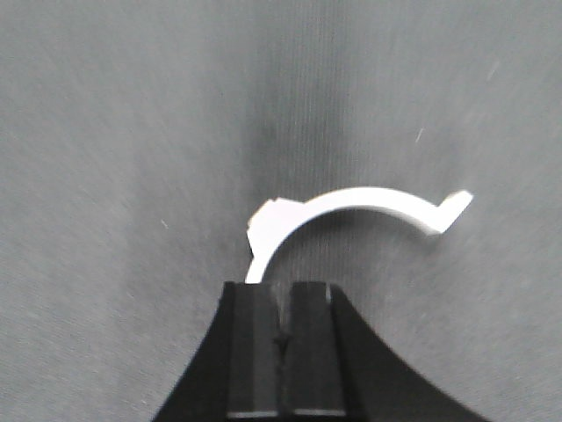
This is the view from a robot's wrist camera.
Point [374, 154] appears at a camera distance of 9.8 inches.
Of point [255, 258] and point [252, 127], the camera is farther from point [252, 127].
The scene depth at point [287, 72] is 10.2 inches.
The 3D distance between point [241, 187] and point [374, 154] comes to 3.1 inches.
The range from the camera to point [402, 230] is 9.5 inches.
Relative to the camera, point [139, 275] sits at a depth of 9.8 inches.
